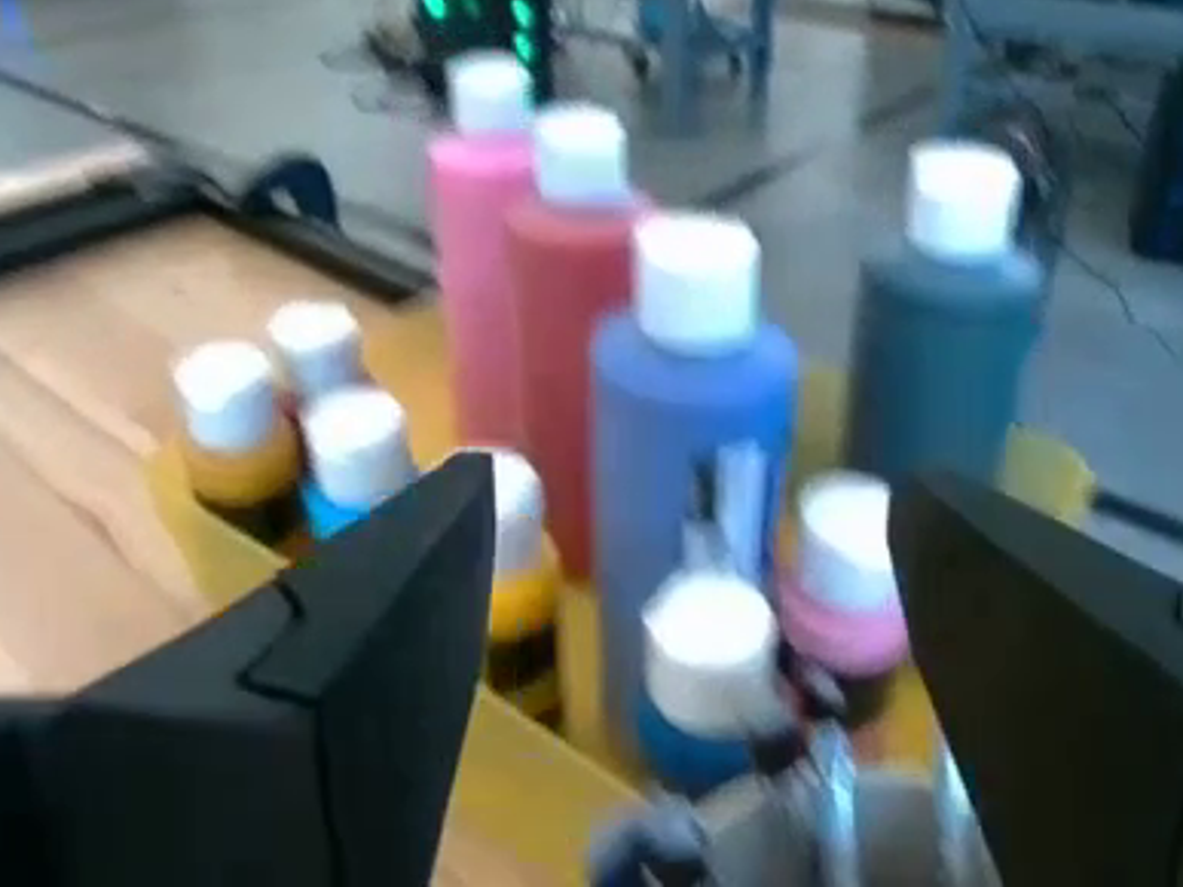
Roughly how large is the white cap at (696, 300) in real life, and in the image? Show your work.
Real span ≈ 3.2 cm
Opposite edges: (696, 215), (696, 353)
Span in pixels = 353 − 215 = 138 px
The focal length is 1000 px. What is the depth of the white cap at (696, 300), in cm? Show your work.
Depth = focal length × real span / span in pixels = 1000 × 3.2 / 138 = 23.2 cm
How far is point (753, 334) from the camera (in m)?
0.23
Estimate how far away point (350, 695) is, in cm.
6.2
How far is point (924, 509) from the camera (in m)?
0.10
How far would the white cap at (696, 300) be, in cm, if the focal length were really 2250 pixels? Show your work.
Depth = focal length × real span / span in pixels = 2250 × 3.2 / 138 = 52.2 cm
